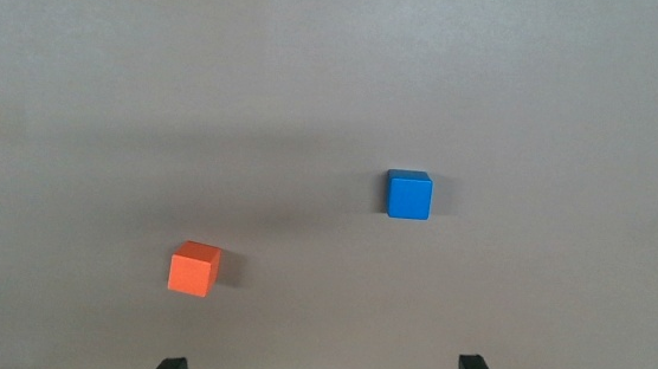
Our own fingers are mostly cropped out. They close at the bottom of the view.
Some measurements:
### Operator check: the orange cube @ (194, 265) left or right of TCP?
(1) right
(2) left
2

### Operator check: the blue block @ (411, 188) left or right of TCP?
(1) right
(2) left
1

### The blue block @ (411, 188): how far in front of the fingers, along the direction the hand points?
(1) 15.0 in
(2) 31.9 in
1

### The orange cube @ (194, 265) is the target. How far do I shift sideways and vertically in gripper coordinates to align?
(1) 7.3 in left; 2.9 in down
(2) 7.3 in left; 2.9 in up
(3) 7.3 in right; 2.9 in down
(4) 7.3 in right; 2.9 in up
1

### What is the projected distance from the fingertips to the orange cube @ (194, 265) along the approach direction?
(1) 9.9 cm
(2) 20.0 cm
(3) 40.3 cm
3

